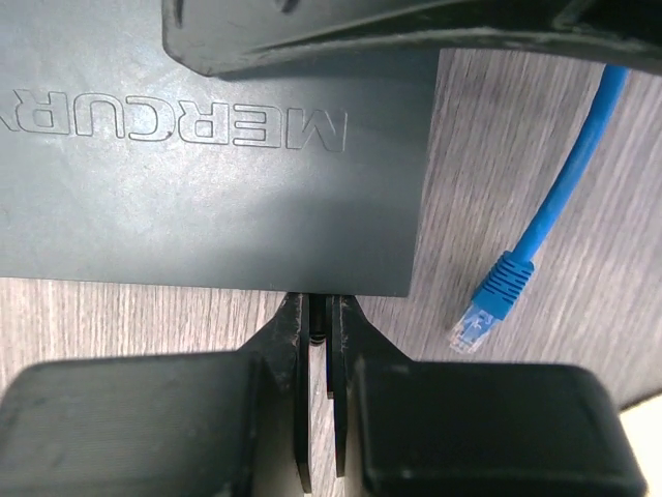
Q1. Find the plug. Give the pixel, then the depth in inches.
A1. <494, 295>, 6 inches

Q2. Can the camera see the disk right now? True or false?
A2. false

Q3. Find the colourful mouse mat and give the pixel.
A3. can't see any colourful mouse mat

